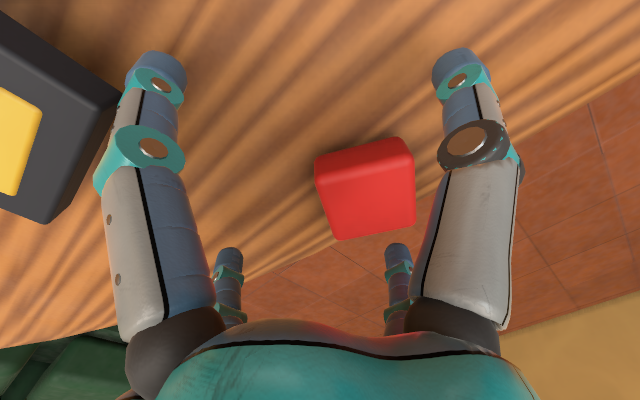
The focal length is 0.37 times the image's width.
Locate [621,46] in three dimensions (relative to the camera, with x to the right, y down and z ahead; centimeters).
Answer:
(13.5, -6.9, 11.3)

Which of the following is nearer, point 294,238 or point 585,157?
point 294,238

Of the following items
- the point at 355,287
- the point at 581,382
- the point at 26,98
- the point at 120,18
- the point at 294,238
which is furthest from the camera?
the point at 581,382

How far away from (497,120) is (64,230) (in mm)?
247

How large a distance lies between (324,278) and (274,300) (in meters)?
0.419

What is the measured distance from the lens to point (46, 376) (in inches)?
46.50

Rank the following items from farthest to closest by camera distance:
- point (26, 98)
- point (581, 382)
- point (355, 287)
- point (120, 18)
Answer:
point (581, 382), point (355, 287), point (120, 18), point (26, 98)

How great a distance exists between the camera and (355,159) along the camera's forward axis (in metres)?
0.126

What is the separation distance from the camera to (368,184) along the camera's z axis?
4.89 inches

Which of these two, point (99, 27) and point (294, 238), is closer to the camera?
point (99, 27)

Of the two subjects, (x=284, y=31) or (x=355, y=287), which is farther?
(x=355, y=287)

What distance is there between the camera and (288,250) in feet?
0.637

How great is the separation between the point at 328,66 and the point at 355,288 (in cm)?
170.5

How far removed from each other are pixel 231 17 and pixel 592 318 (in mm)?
2953

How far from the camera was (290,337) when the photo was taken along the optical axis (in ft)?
0.106

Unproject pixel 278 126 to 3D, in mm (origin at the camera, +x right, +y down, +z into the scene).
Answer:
(-21, -38, 131)

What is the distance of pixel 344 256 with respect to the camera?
57.20 inches

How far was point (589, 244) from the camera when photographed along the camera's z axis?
57.73 inches

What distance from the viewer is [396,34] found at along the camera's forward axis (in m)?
0.107

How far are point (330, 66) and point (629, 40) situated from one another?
0.132 m

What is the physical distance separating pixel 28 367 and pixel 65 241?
218.8 cm

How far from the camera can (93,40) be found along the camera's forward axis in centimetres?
10.4

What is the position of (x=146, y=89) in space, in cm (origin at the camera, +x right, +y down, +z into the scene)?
(-4.8, -3.0, 6.9)
